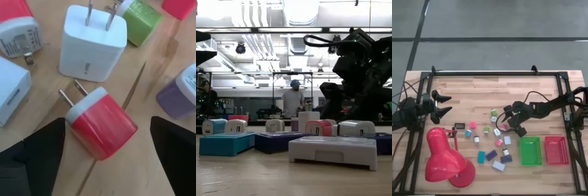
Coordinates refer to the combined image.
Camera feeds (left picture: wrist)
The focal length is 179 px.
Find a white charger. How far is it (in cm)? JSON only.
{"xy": [92, 45], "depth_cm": 10.8}
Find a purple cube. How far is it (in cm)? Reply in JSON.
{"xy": [192, 89], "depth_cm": 11.8}
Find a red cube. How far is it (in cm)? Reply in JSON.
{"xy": [100, 125], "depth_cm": 10.1}
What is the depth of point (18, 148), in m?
0.068
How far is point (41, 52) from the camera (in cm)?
14.2
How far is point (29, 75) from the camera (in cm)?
11.3
